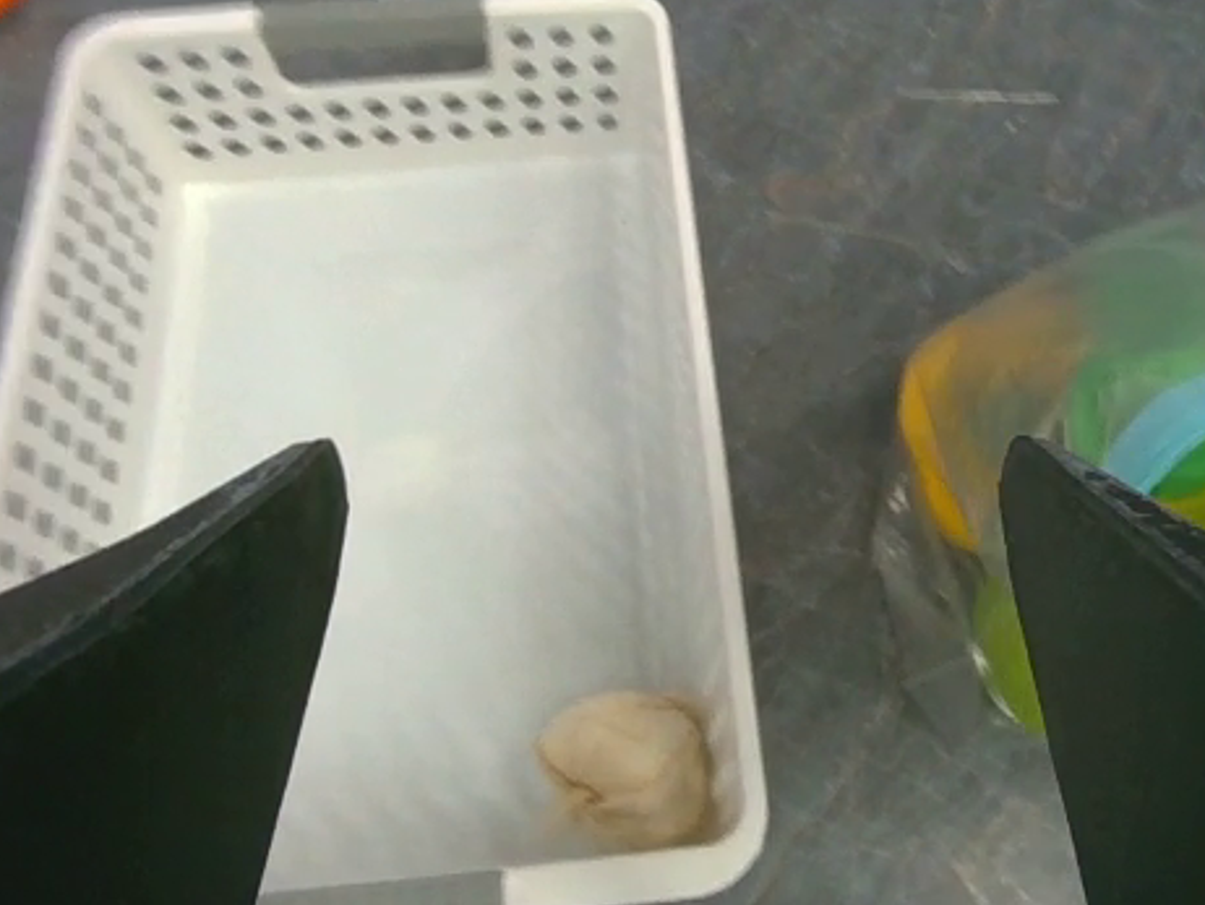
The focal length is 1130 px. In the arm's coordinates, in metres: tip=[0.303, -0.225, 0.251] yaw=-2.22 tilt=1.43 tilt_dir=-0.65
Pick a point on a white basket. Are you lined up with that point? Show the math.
White basket: at (366, 262)
Going straight down, the gripper lands at: (670, 756)
Gap right in the picture: about -0.118 m
Gap up in the picture: about 0.190 m
Picture right, in the arm's axes = (cos(yaw), sin(yaw)) = (cos(-2.22), sin(-2.22)) = (-0.605, -0.797)
Picture up, in the arm's axes = (-sin(yaw), cos(yaw)) = (0.797, -0.605)
Move = gap right * picture right + gap up * picture up = -0.118 * (-0.605, -0.797) + 0.190 * (0.797, -0.605) = (0.223, -0.021) m
Goal = tip + move = (0.303, -0.225) + (0.223, -0.021) = (0.526, -0.246) m
Distance to move = sqrt(0.223^2 + (-0.021)^2) = 0.224 m
Lined up (within 0.02 m)? 0.224 >= 0.02, so no
